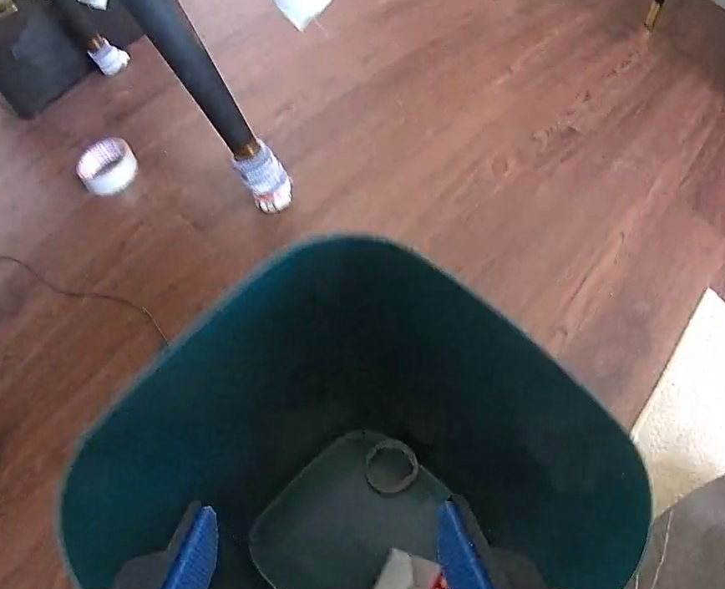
Prompt: What is the distance between the teal plastic bin near x=352, y=355 and the spot at x=397, y=462, measured point to point (mm)? Tell me briefly.
Response: That's roughly 160 mm.

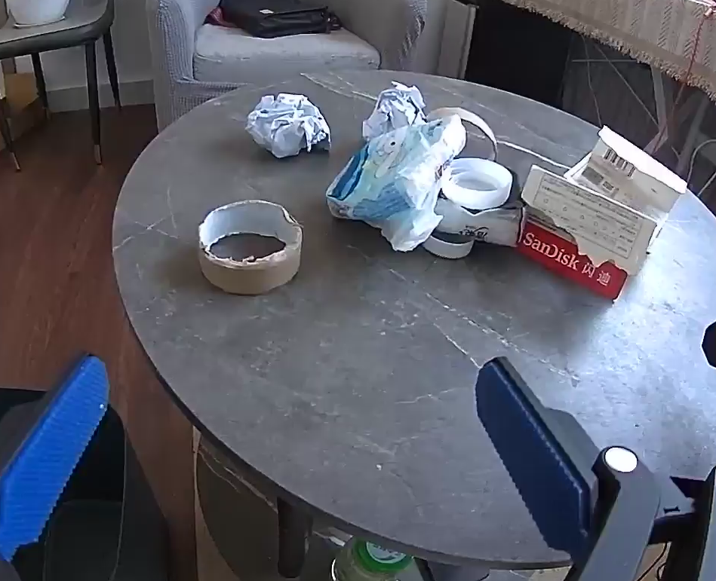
Prompt: What is the distance between the bottle near x=368, y=566 and the grey armchair near x=286, y=53, measured point to point (mm)? Tell me briefly.
Response: That's roughly 1062 mm.

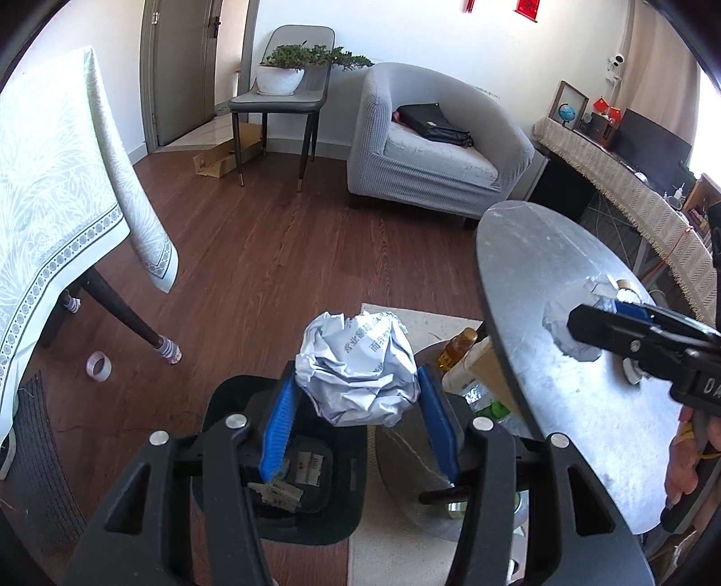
Prompt: What is the distance between the dark trash bin near x=216, y=401 and the table near x=541, y=253, measured point to point (mm)? Tell me briefly.
Response: That's roughly 458 mm.

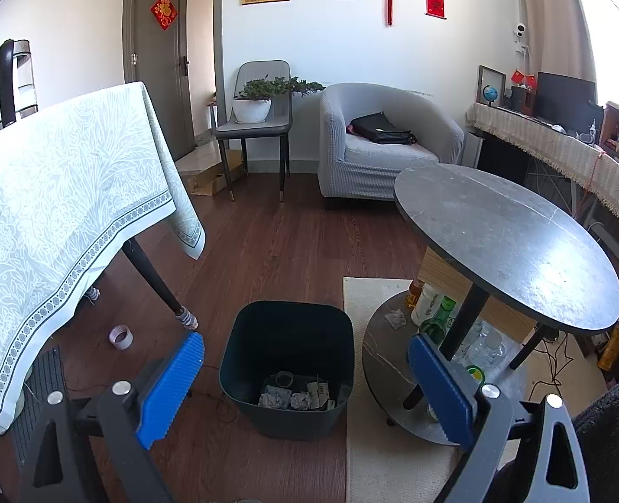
Prompt: What is the distance between the tape roll near x=121, y=336 and the dark green trash bin near x=289, y=341, measured point to point (mm)? Tell me briefly.
Response: That's roughly 615 mm.

